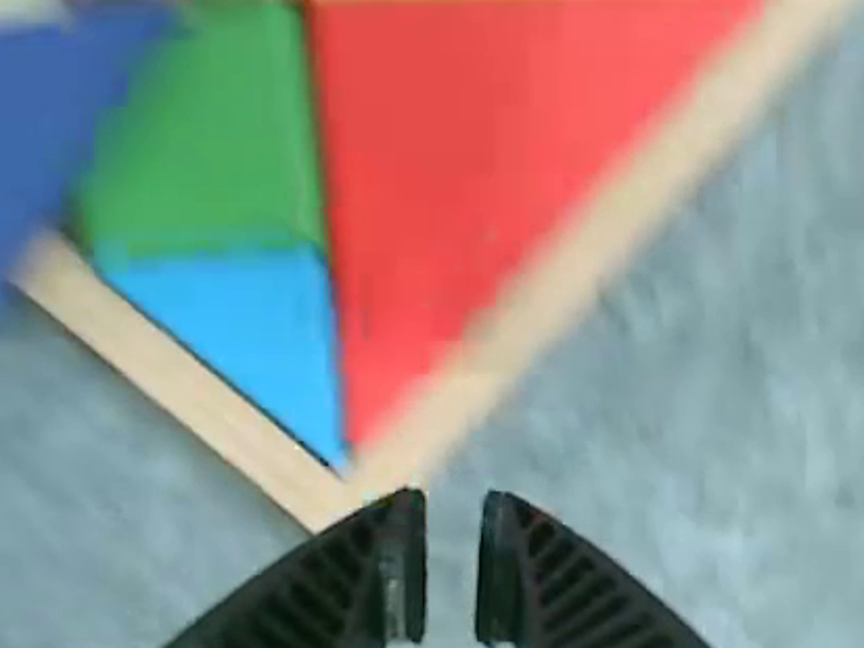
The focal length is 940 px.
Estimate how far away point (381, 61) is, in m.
0.137
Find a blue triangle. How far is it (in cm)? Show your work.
Pixel: (249, 310)
Edges: (214, 369), (313, 249)
Size in the image = √((313 - 214)² + (369 - 249)²) = 156 px
Actual size ≈ 2.4 cm
Depth = focal length · actual size / size in the image = 940 · 2.4 / 156 = 14.5 cm
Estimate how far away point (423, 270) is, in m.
0.144
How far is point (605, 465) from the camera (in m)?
0.161
